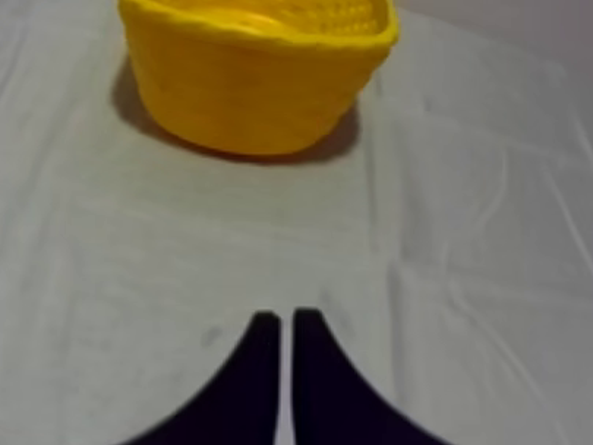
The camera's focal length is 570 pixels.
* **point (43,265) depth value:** 28.5 centimetres
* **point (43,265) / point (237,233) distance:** 11.5 centimetres
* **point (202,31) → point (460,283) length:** 22.1 centimetres
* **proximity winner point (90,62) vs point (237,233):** Point (237,233)
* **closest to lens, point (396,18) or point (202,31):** Point (202,31)
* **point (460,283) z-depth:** 35.7 centimetres
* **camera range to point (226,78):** 31.4 centimetres
